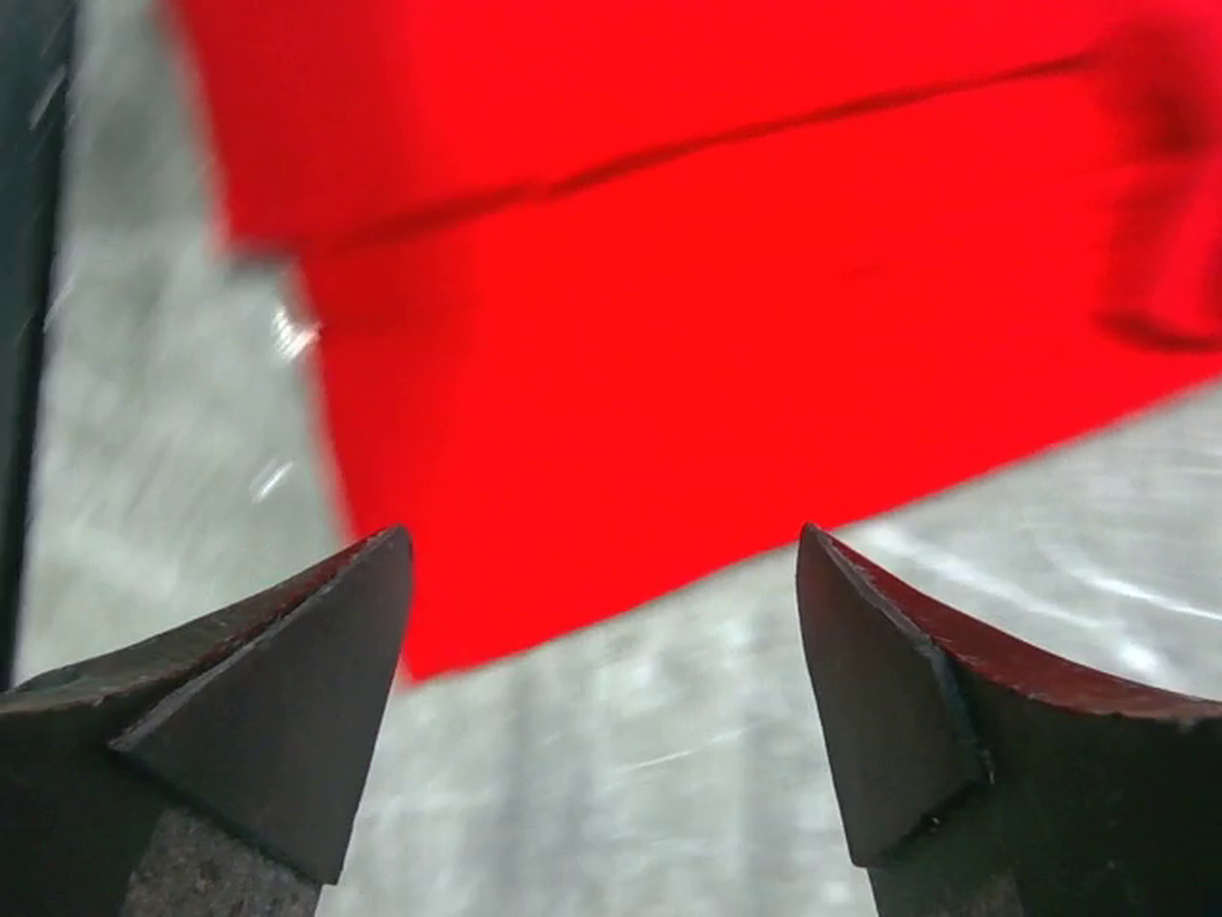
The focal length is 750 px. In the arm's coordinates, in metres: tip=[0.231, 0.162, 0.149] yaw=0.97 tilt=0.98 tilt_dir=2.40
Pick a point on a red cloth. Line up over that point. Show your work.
Red cloth: pixel (604, 377)
Going straight down, the gripper lands at: (539, 534)
Error right in the picture ~ 0.023 m
Error up in the picture ~ 0.060 m
Picture right, in the arm's axes = (cos(yaw), sin(yaw)) = (cos(0.97), sin(0.97)) = (0.565, 0.825)
Picture up, in the arm's axes = (-sin(yaw), cos(yaw)) = (-0.825, 0.565)
Move = error right * picture right + error up * picture up = 0.023 * (0.565, 0.825) + 0.060 * (-0.825, 0.565) = (-0.037, 0.053) m
New position = tip + move = (0.231, 0.162) + (-0.037, 0.053) = (0.194, 0.215) m
Distance to move = sqrt((-0.037)**2 + 0.053**2) = 0.065 m
Lined up already (within 0.02 m)? 0.065 >= 0.02, so no
